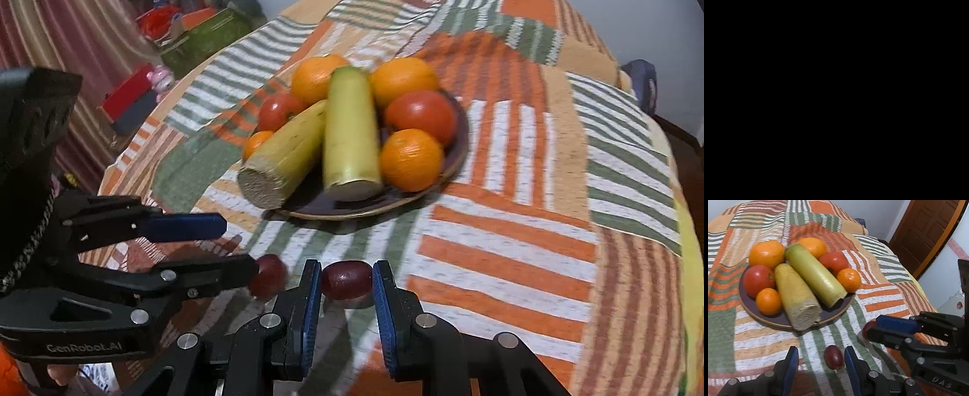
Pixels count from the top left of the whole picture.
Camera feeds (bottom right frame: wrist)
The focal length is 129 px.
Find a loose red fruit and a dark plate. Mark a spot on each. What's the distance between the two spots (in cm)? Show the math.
Loose red fruit: at (834, 357), depth ≈ 13.0 cm
Dark plate: at (746, 301), depth ≈ 15.0 cm
Offset across the image ≈ 12.9 cm
Depth offset = 15.0 - 13.0 = 2.0 cm
Total distance = √(offset across the image² + depth offset²) = √(12.9² + 2.0²) = 13.1 cm
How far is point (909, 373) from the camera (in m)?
0.125
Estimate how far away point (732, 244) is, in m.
0.240
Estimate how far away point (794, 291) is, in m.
0.127
